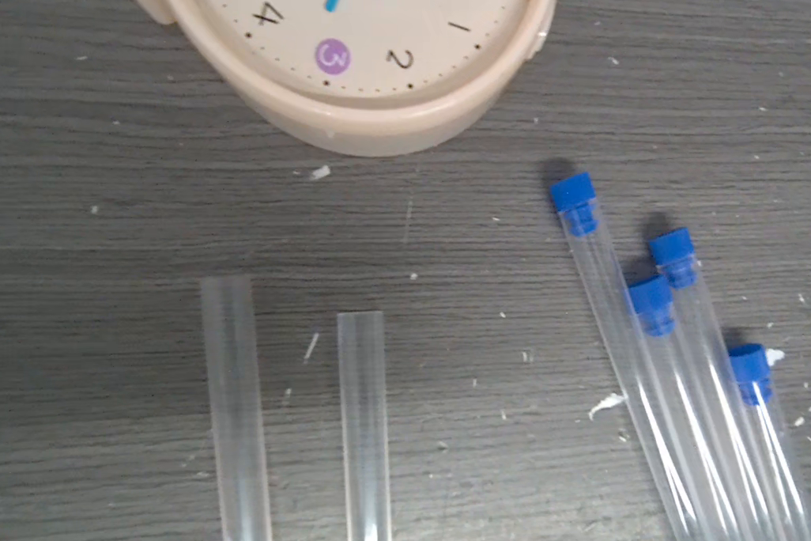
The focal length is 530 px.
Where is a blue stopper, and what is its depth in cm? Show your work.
Location: (670, 247)
Endpoints: (666, 233), (687, 287)
Span in pixels = sqrt((687 - 666)^2 + (287 - 233)^2) = 58 px
Actual span ≈ 2.1 cm
Depth = focal length * actual span / span in pixels = 530 * 2.1 / 58 = 19.2 cm
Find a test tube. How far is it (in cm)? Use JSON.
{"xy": [575, 198], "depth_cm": 19.3}
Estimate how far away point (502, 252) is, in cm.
20.0
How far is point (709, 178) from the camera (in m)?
0.22
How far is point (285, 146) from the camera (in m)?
0.19
